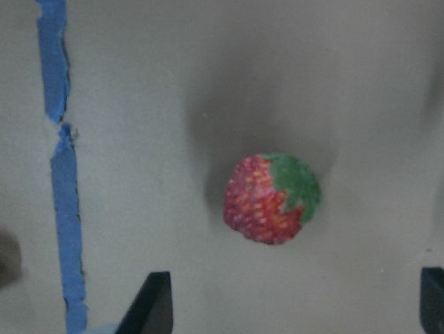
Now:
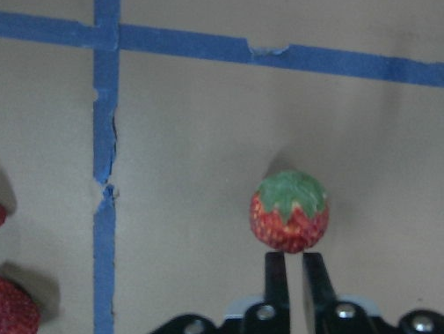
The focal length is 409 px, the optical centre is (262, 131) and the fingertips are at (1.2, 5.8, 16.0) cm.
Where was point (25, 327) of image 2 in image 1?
out of view
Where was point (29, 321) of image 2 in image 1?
out of view
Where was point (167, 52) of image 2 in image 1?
out of view
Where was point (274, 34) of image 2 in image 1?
out of view
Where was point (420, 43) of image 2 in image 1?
out of view
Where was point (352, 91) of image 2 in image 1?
[351, 1]
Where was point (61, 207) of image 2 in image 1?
[12, 151]
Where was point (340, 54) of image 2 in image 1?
out of view
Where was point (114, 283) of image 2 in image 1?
[81, 239]
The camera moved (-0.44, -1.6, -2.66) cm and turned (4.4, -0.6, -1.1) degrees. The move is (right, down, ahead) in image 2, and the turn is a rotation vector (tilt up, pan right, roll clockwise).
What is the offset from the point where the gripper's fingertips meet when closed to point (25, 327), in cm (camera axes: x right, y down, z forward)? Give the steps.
Match in image 1: out of view, so can't triangulate
Depth ≈ 17.9 cm
Right of the camera = (x - centre x) * depth / focal length = (25 - 262) * 17.9 / 409 = -10.4 cm
Down from the camera = (y - centre y) * depth / focal length = (327 - 131) * 17.9 / 409 = 8.6 cm
From the fingertips = (right, down, depth) - fingertips = (-10.4, 8.6, 17.9) - (1.2, 5.8, 16.0) = (-11.6, 2.8, 1.9) cm
Would the fingertips close on that exact spot? no
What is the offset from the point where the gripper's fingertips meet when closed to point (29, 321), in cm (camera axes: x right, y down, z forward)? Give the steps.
Match in image 1: out of view, so can't triangulate
Depth ≈ 18.1 cm
Right of the camera = (x - centre x) * depth / focal length = (29 - 262) * 18.1 / 409 = -10.3 cm
Down from the camera = (y - centre y) * depth / focal length = (321 - 131) * 18.1 / 409 = 8.4 cm
From the fingertips = (right, down, depth) - fingertips = (-10.3, 8.4, 18.1) - (1.2, 5.8, 16.0) = (-11.5, 2.6, 2.1) cm
Would the fingertips close on that exact spot? no
